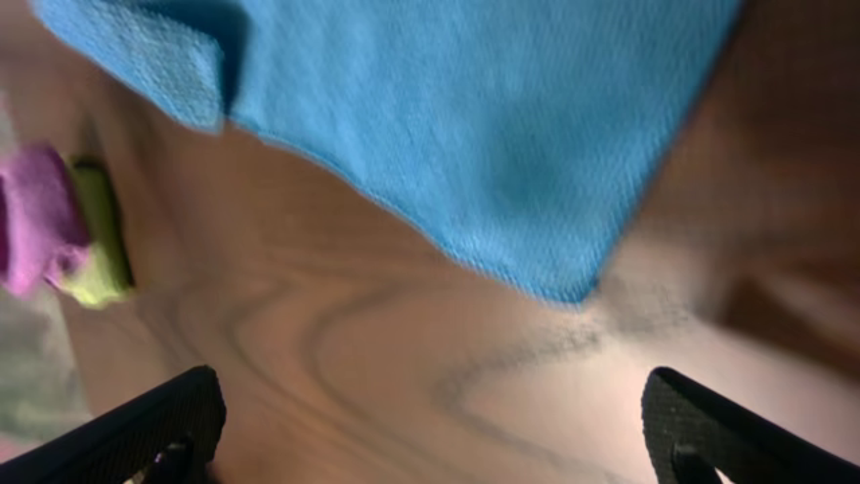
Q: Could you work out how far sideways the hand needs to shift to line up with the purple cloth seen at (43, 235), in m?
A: left 0.343
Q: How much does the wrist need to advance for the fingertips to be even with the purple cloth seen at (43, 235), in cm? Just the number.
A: 27.7
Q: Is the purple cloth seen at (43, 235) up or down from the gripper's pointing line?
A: down
